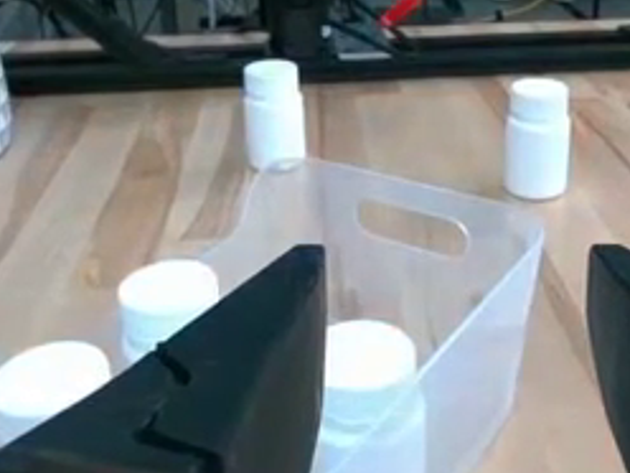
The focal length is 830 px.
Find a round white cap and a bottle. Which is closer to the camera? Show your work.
Round white cap: at (174, 291), depth ≈ 29.5 cm
Bottle: at (539, 97), depth ≈ 50.9 cm
Depths: 29.5 < 50.9
Answer: round white cap
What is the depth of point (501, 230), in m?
0.337
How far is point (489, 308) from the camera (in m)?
0.285
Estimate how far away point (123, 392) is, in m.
0.066
